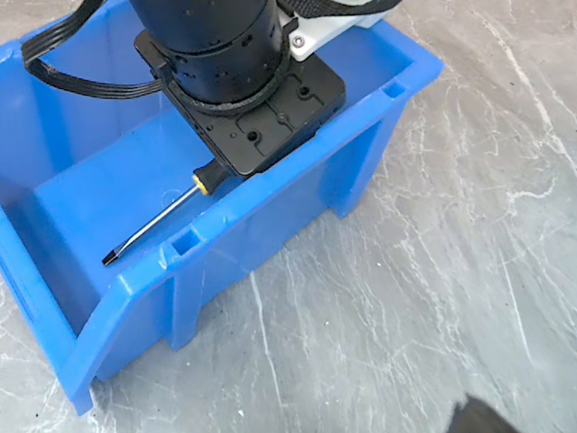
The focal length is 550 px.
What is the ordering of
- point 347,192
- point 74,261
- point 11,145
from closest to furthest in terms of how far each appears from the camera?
point 11,145 < point 74,261 < point 347,192

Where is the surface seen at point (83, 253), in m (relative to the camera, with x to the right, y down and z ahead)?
(-0.129, 0.022, 0.338)

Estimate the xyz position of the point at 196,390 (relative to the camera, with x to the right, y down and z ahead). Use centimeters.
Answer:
(-5.3, 8.7, 31.8)

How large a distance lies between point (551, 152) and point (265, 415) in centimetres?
27.9

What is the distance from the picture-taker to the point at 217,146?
10.35 inches

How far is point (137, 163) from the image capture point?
376 mm

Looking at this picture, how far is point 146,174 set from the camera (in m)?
0.374

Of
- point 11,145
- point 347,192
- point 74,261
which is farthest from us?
point 347,192

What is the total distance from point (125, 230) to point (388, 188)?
0.182m

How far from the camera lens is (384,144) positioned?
0.341 metres

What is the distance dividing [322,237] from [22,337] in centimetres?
19.3

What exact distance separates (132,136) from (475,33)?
1.027ft

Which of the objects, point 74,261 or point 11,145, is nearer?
point 11,145

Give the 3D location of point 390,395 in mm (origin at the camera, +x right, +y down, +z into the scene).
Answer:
(50, 87, 340)

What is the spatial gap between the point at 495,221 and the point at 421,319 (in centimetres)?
9.2

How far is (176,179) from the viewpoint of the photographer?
1.234 ft

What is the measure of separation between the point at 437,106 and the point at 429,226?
10.5 centimetres

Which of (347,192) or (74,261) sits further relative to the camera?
(347,192)

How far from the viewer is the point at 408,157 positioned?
1.390 feet

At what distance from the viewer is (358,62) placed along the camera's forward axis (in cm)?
33.6

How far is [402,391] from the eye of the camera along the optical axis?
1.120 ft

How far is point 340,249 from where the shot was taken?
1.237 ft
